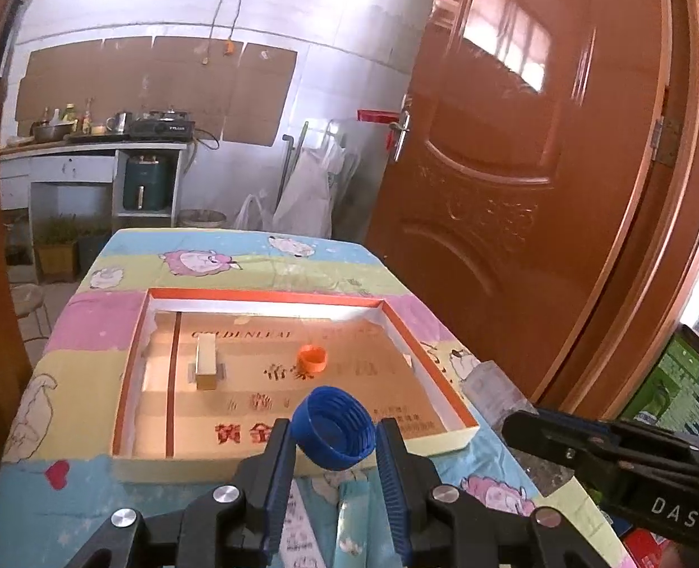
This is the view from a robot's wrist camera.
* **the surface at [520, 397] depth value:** 157 millimeters
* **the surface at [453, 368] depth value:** 420 millimeters
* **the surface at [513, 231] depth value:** 700 millimeters
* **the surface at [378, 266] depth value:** 695 millimeters
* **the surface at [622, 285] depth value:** 494 millimeters
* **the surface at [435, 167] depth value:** 948 millimeters
